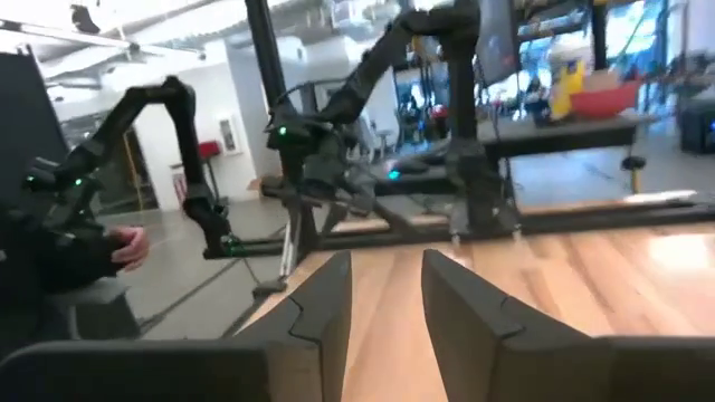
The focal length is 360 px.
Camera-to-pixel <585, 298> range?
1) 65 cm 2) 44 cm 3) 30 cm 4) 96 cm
2
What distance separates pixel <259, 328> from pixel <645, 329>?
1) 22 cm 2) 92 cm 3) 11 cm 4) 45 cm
4
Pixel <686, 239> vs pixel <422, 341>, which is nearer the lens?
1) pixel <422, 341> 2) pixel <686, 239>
1
